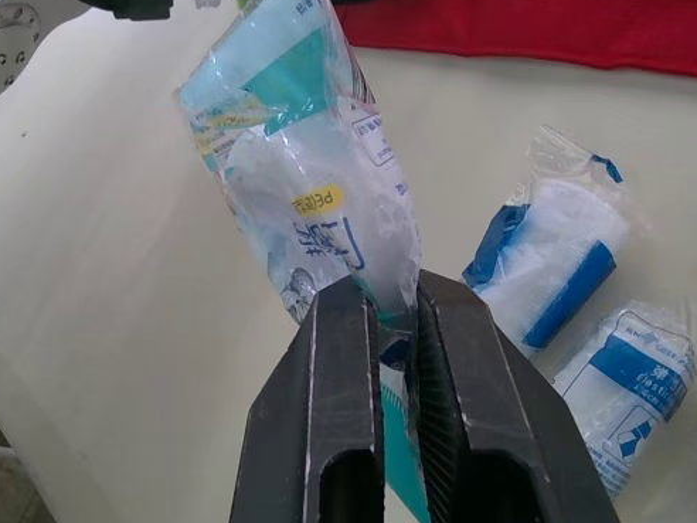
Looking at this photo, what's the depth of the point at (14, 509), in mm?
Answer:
283 mm
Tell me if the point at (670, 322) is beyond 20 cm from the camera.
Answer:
no
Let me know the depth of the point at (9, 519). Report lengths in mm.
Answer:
279 mm
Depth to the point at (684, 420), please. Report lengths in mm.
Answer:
154 mm
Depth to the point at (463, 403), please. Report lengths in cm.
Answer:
6.4 cm
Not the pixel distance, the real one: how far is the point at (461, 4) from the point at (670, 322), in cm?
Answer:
15.9 cm
